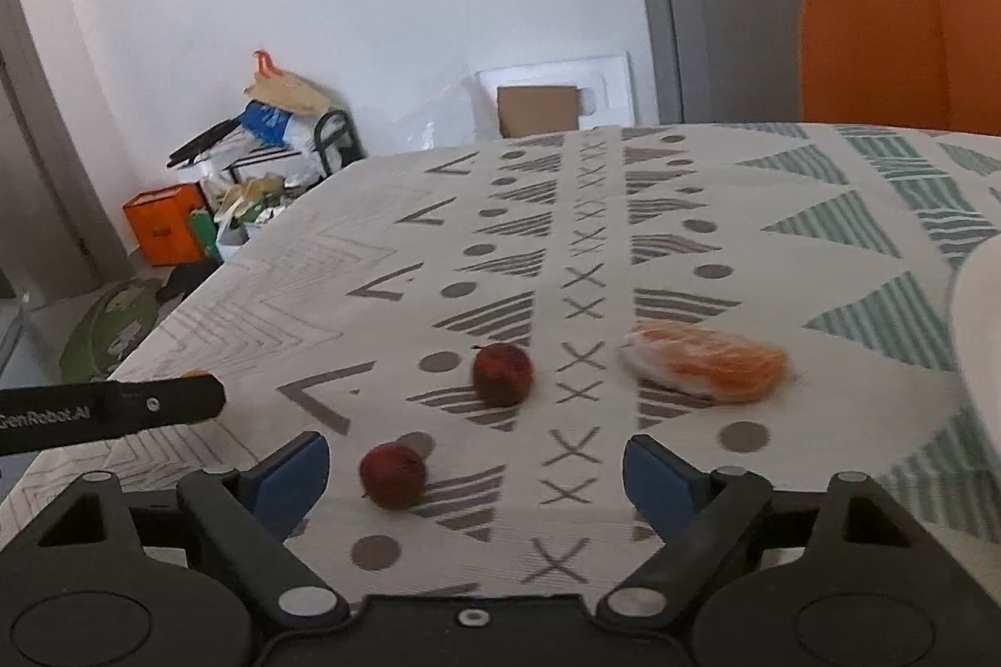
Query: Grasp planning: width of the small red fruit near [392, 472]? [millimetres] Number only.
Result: 23
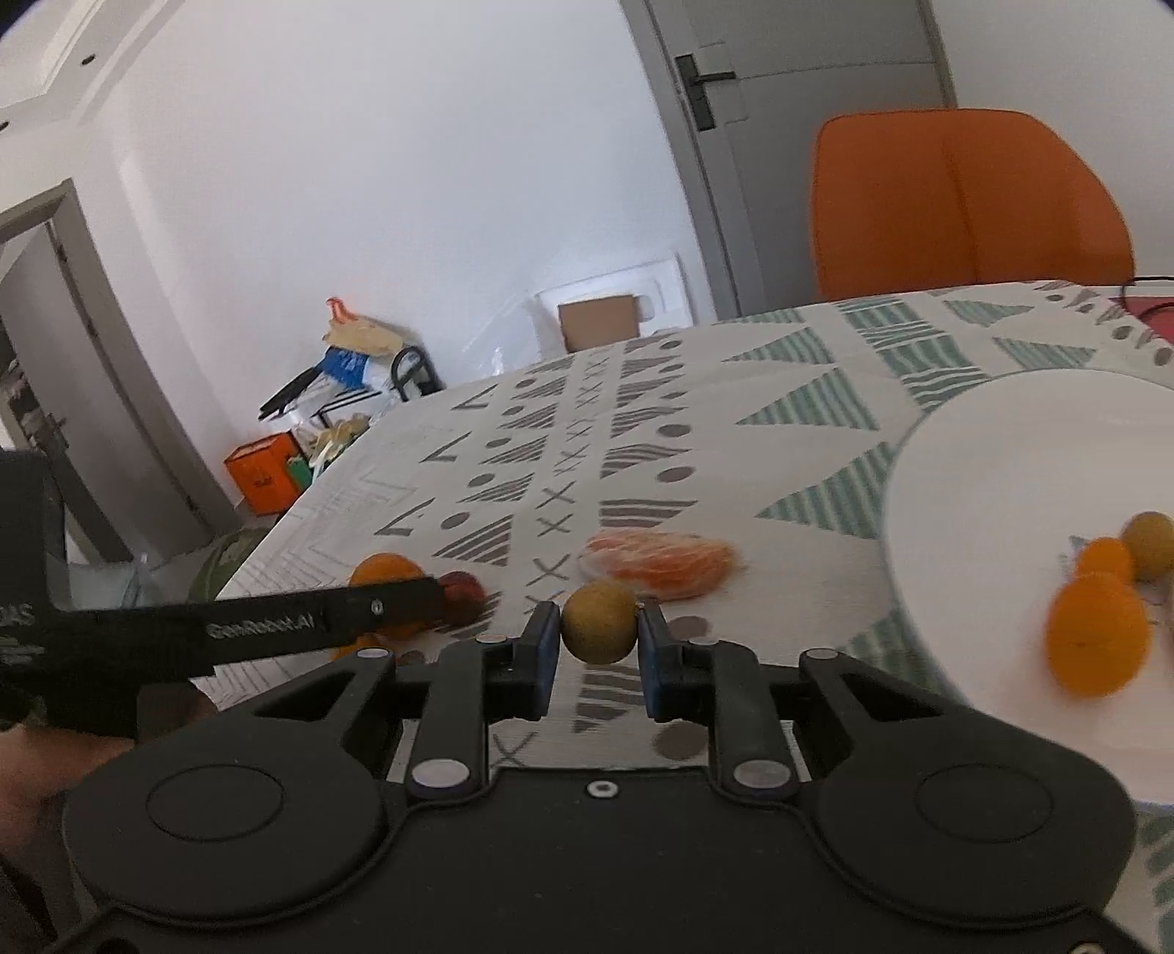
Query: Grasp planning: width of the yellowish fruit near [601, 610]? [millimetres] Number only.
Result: 17
